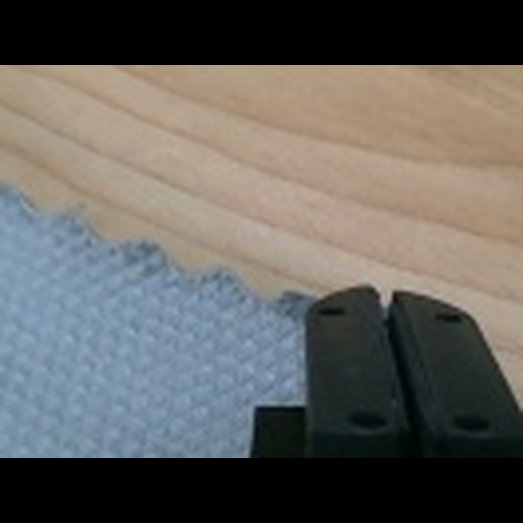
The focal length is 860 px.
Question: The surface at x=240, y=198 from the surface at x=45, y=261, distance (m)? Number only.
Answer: 0.037

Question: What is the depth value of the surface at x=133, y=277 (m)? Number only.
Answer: 0.122

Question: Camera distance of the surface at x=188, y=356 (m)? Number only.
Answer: 0.108

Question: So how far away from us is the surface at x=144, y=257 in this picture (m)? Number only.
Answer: 0.126

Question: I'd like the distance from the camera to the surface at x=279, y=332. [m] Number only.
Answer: 0.111

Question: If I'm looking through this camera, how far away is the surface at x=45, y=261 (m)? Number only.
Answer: 0.125

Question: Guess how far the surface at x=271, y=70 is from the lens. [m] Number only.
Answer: 0.167

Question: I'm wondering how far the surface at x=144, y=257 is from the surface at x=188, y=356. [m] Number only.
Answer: 0.023

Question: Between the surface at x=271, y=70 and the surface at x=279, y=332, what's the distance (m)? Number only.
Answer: 0.072

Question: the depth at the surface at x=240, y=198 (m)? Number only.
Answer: 0.148

